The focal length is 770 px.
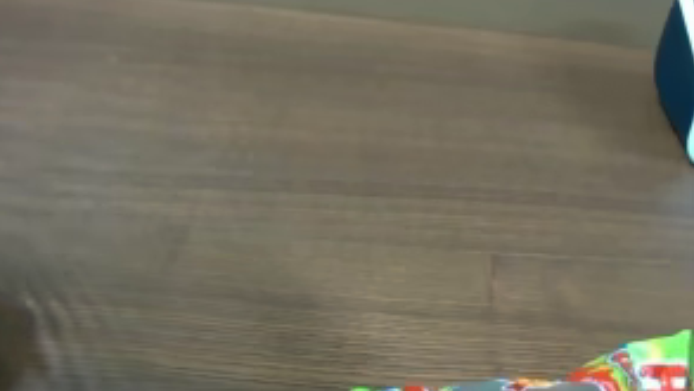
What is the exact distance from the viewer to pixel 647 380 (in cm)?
31.9

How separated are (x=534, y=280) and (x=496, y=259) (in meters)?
0.024

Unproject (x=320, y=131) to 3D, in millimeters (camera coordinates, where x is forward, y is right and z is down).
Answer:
(499, -15, -40)

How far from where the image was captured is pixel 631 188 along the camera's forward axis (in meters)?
0.474

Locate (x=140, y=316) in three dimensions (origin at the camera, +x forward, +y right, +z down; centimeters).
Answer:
(36.7, -9.6, 5.7)

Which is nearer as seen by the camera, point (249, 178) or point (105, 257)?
point (105, 257)

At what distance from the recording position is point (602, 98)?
56.1 centimetres

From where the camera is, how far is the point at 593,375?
0.306 meters

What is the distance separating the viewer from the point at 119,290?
38.0 centimetres

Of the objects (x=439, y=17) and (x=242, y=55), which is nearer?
(x=242, y=55)

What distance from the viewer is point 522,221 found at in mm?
441

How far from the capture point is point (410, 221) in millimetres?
434

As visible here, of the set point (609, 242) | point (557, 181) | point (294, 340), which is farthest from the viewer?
point (557, 181)

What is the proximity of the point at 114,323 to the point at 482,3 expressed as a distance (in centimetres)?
40.2

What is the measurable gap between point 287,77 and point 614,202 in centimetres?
24.0

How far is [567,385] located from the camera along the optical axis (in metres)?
0.298

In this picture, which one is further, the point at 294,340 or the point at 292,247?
the point at 292,247

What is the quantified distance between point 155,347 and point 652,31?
0.482 m

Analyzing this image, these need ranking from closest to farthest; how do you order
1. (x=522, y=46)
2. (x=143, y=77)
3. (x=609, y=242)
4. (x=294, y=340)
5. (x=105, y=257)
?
(x=294, y=340) → (x=105, y=257) → (x=609, y=242) → (x=143, y=77) → (x=522, y=46)

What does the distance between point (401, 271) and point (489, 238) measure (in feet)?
0.194

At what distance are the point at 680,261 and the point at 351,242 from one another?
186mm

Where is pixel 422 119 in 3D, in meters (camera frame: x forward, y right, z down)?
(0.520, 0.052, -0.051)

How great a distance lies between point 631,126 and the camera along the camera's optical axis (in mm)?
531
